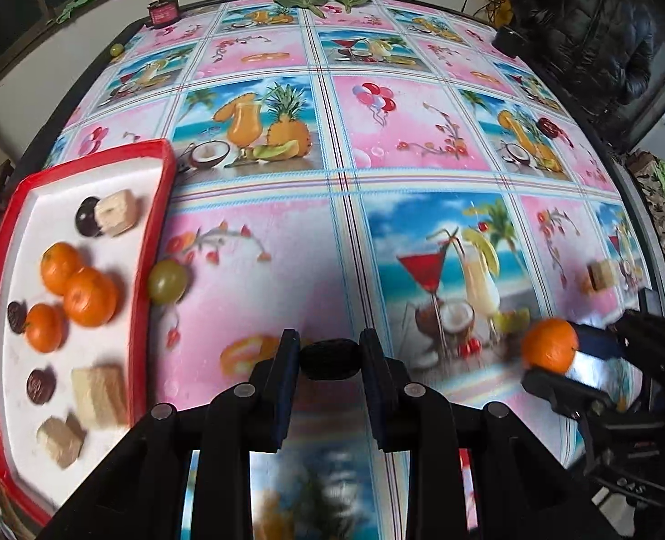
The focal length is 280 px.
[INFO] extra camera distance the red tray @ (x=159, y=222) compared to the dark round fruit @ (x=330, y=359) (millimeters): 26
[INFO] extra camera distance the patterned tablecloth @ (x=388, y=117) compared to the green grape @ (x=168, y=282) (millimeters): 81
[INFO] extra camera distance point (x=116, y=285) compared to point (x=95, y=284) (millimeters): 26
[INFO] extra camera distance point (x=515, y=68) compared to point (x=423, y=328) (millimeters): 172
[INFO] Distance (the patterned tablecloth @ (x=388, y=117), the red tray @ (x=159, y=222)) (millimeters): 198
[INFO] point (x=280, y=217) distance from lens (millimeters): 171
[INFO] measured depth of point (x=363, y=129) (millimeters): 205
